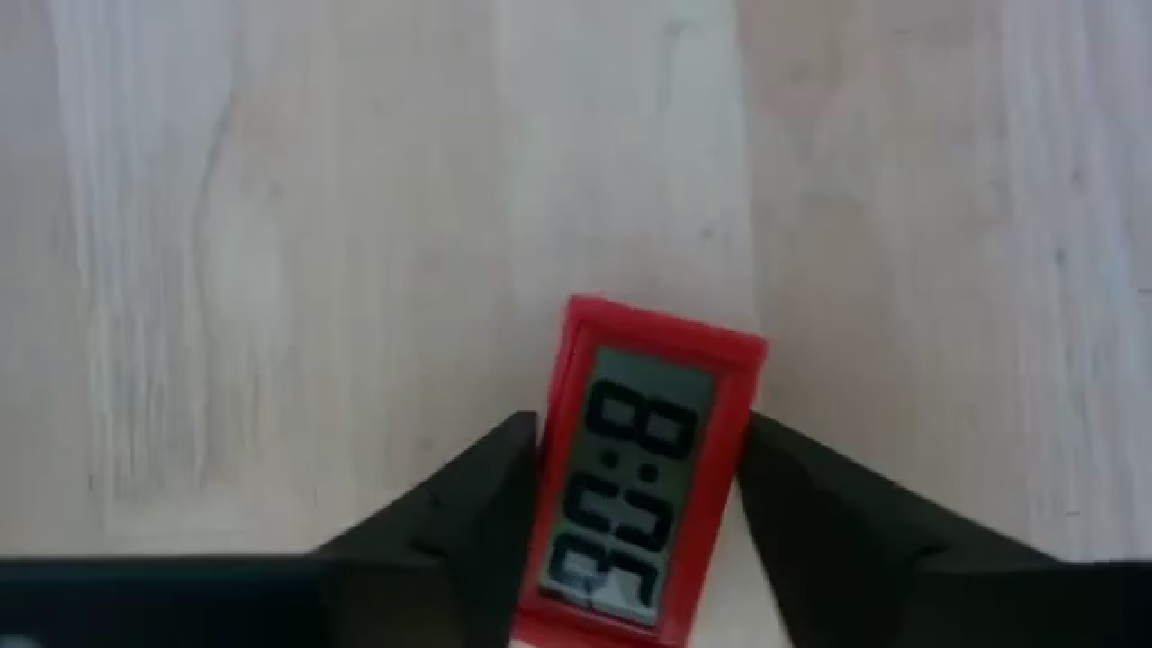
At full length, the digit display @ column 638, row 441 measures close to 4.2 cm.
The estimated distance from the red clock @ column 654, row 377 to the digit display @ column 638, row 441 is 1.1 cm.
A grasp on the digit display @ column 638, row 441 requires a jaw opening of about 2.0 cm.
